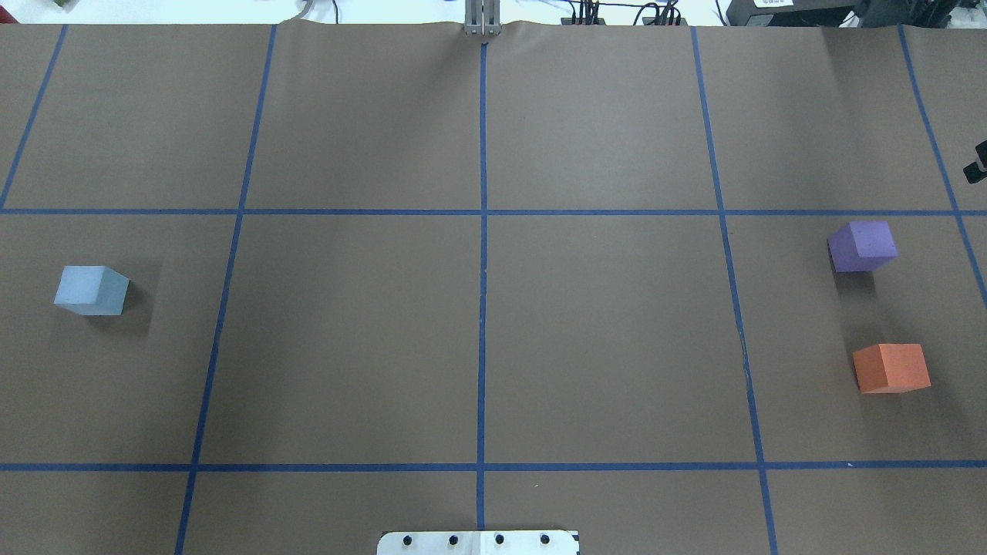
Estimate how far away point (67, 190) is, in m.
0.901
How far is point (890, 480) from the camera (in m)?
0.759
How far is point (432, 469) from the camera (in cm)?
76.0
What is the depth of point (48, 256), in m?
0.857
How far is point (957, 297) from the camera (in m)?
0.858
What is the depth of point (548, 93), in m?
0.985
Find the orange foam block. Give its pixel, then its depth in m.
(880, 368), 0.761 m
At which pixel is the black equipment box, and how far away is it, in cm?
(916, 13), 114.8 cm
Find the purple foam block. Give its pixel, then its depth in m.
(856, 246), 0.820 m
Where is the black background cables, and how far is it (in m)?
(589, 9), 1.131 m
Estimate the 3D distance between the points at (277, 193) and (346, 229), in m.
0.135
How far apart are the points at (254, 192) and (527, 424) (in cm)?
58.6
